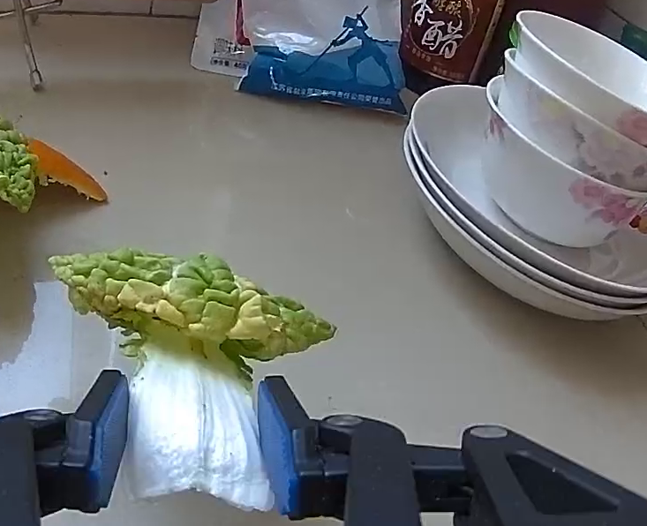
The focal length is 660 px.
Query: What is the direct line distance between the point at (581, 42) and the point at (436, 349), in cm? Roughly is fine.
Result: 19 cm.
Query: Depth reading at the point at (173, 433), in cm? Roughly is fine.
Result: 13 cm.
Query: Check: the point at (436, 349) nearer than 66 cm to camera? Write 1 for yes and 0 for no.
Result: 1
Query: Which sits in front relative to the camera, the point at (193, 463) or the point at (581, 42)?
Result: The point at (193, 463).
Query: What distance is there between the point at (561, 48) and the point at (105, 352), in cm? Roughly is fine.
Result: 28 cm.
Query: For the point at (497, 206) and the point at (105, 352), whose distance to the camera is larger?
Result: The point at (497, 206).
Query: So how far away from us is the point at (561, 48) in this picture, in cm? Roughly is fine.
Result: 33 cm.
